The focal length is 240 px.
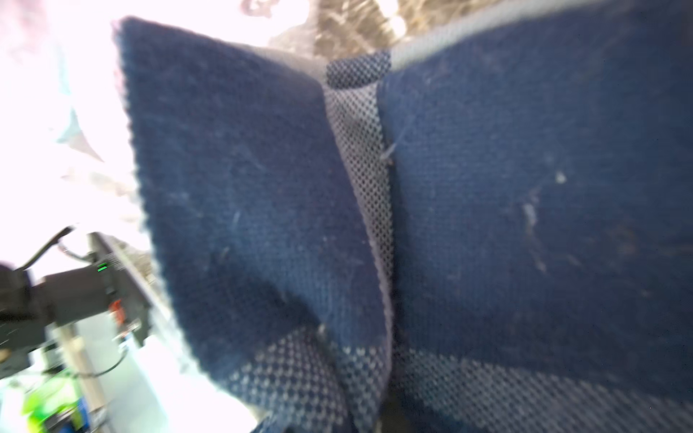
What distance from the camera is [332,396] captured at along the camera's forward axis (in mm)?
54

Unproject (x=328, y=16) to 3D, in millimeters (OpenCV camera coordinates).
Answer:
(-7, -90, 116)

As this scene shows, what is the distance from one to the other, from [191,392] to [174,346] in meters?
0.049

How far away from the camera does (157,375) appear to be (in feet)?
1.007

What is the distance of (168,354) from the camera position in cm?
28.0

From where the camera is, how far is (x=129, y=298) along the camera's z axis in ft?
1.010

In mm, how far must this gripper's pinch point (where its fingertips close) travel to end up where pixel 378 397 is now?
39

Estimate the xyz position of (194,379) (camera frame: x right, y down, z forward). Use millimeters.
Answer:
(-156, 157, 252)

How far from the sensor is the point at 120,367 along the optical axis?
396mm

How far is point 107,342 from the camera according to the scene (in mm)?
419

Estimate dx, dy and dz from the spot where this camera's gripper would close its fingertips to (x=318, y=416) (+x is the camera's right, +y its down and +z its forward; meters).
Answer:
(-0.006, -0.011, -0.044)

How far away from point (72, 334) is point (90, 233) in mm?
396

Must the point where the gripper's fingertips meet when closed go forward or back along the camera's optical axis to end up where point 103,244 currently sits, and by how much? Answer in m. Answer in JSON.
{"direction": "forward", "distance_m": 0.263}

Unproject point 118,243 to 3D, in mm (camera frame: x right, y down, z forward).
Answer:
(-317, 34, 340)

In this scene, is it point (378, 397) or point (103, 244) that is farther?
point (103, 244)

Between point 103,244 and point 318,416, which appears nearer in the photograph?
point 318,416

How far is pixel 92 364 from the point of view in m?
0.516

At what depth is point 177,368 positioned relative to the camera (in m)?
0.271

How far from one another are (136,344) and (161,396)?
69 mm

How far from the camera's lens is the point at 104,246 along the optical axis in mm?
356

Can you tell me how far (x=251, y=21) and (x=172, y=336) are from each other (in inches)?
11.60

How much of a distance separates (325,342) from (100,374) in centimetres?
69.7

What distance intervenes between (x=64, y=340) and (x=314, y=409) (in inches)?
33.93
